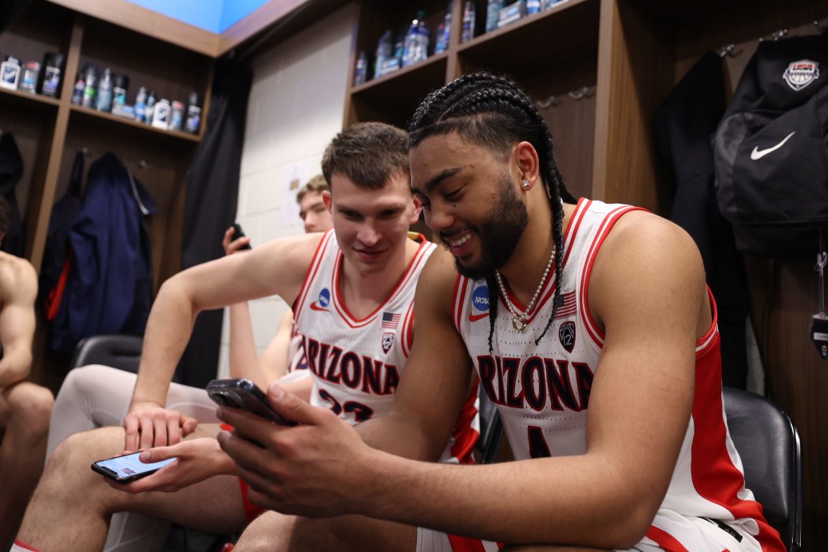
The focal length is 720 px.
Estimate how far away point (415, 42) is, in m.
2.887
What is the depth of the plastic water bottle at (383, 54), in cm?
308.8
